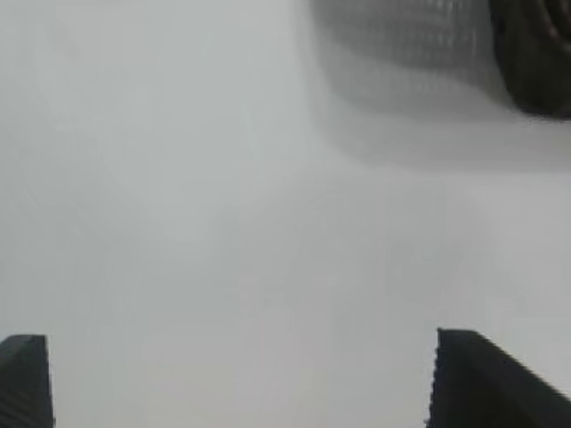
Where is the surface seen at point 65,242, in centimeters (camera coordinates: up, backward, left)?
(-1.3, -33.8, 10.2)

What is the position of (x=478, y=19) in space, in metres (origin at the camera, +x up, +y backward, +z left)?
(0.106, -0.409, -0.104)

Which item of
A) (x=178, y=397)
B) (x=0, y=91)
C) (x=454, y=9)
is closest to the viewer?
(x=178, y=397)

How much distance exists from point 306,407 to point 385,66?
18.1cm

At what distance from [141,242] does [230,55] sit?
0.366 ft

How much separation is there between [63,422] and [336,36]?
0.235 metres

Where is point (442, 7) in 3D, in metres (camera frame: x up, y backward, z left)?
(0.112, -0.410, -0.085)

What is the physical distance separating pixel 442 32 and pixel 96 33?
7.23 inches

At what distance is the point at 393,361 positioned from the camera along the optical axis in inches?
13.21

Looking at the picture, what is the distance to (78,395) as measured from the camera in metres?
0.314

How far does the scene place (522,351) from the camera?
34.5 centimetres

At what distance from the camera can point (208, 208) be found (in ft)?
1.156

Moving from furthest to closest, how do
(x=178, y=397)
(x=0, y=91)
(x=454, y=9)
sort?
(x=454, y=9), (x=0, y=91), (x=178, y=397)

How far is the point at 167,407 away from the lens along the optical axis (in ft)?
1.039

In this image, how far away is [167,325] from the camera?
1.082ft

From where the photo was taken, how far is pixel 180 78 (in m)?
0.377

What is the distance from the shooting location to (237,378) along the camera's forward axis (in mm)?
325

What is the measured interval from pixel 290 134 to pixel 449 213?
0.087 meters

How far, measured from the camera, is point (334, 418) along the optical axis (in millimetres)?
323

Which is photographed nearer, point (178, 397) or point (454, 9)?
point (178, 397)

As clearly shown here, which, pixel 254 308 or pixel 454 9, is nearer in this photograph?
pixel 254 308

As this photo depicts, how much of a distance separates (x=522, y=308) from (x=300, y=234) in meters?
0.108
